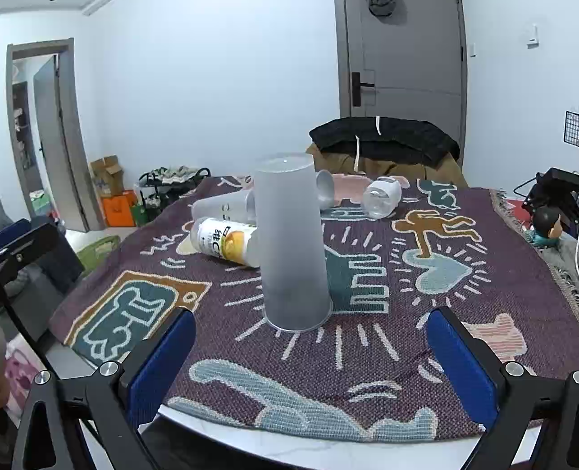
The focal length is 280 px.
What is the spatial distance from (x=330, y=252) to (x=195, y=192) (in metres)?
0.44

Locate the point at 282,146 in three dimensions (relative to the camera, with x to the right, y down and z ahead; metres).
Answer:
(-0.054, -0.635, 1.920)

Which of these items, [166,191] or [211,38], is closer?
[211,38]

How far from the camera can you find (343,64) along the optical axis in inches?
60.71

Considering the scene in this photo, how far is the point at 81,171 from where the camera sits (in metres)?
2.19

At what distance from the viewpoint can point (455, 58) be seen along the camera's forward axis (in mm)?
1317

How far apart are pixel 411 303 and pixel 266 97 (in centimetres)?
181.9

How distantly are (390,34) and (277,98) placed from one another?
2.943 ft

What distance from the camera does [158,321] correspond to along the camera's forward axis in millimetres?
327

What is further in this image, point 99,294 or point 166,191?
point 166,191

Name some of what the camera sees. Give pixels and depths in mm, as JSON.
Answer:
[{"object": "cloth", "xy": [441, 276], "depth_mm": 353}]

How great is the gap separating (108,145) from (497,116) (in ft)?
10.31

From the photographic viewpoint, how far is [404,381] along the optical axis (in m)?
0.23

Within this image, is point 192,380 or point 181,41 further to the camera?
point 181,41

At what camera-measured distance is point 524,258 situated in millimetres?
343

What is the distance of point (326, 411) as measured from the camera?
0.21m

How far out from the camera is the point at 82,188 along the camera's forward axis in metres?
2.29

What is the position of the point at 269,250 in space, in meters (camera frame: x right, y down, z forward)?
(-0.020, 0.016, 0.275)
